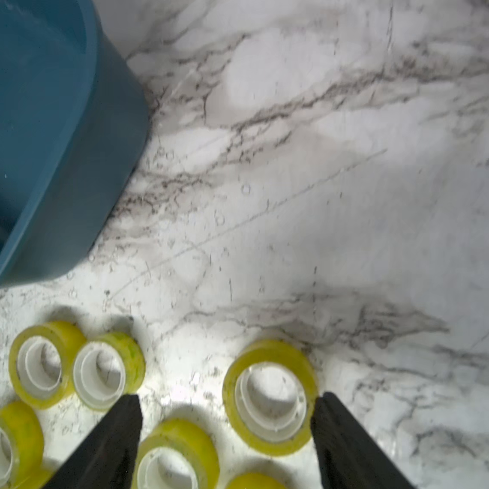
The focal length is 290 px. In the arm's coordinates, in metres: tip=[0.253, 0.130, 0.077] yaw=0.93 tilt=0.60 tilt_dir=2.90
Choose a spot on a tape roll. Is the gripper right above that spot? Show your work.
Tape roll: at (270, 422)
Spot straight below the gripper: (256, 368)
Error right in the picture ≈ 0.005 m
Error up in the picture ≈ -0.031 m
Picture right, in the arm's axes = (cos(yaw), sin(yaw)) = (cos(0.93), sin(0.93)) = (0.598, 0.802)
Picture up, in the arm's axes = (-sin(yaw), cos(yaw)) = (-0.802, 0.598)
Move = error right × picture right + error up × picture up = 0.005 × (0.598, 0.802) + (-0.031) × (-0.802, 0.598) = (0.028, -0.015) m
Goal = tip + move = (0.253, 0.130) + (0.028, -0.015) = (0.281, 0.115) m
Distance to move = √(0.028² + (-0.015)²) = 0.032 m
Lined up (within 0.02 m)? 0.032 ≥ 0.02, so no
